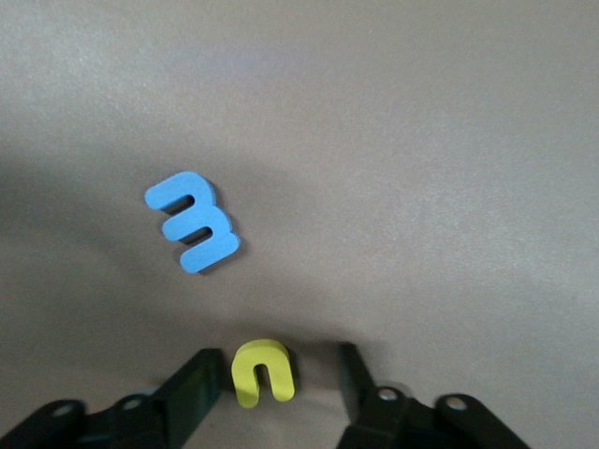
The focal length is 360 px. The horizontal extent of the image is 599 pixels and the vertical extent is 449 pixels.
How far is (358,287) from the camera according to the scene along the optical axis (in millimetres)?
150

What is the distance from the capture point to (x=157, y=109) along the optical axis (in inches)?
5.59

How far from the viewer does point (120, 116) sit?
0.14 m

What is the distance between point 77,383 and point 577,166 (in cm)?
22.7

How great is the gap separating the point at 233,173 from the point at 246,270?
40 mm

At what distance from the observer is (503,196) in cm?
15.1

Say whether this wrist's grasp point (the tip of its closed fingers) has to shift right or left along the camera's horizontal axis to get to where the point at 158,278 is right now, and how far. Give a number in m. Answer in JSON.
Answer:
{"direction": "left", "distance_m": 0.047}

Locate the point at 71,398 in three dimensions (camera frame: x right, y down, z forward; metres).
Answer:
(-0.095, 0.071, 0.148)

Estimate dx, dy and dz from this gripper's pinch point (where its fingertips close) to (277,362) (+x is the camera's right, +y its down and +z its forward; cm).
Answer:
(0.1, -0.6, -2.1)

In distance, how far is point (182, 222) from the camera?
13.7 centimetres

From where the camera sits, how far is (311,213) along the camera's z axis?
5.81 inches

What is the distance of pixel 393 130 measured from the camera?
0.15 metres

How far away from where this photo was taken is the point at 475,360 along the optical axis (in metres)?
0.15

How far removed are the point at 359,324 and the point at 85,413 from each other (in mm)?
100

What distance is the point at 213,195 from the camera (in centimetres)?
14.0

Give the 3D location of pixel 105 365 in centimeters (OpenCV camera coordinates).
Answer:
(-8.1, 5.7, 14.8)

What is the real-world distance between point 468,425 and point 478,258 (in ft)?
0.24

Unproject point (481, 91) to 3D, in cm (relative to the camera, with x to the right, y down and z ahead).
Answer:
(7.4, -5.5, 14.7)

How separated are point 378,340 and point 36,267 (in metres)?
0.14

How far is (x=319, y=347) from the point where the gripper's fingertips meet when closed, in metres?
0.02

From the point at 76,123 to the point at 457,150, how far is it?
0.502 feet

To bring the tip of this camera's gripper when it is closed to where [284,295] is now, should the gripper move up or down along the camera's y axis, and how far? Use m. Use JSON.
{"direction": "up", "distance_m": 0.031}
